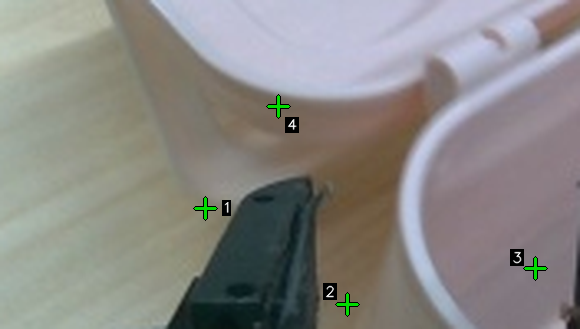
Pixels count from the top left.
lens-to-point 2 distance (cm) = 23.0
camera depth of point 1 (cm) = 24.4
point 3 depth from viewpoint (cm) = 23.5
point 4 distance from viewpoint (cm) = 13.3
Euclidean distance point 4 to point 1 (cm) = 11.7
